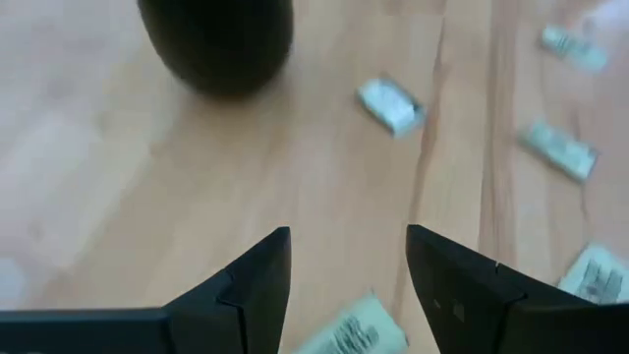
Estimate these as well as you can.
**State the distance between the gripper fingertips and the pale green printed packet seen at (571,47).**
13.6 in.

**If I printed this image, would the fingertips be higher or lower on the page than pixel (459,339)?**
Higher.

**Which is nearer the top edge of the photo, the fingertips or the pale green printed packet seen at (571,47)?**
The pale green printed packet seen at (571,47).

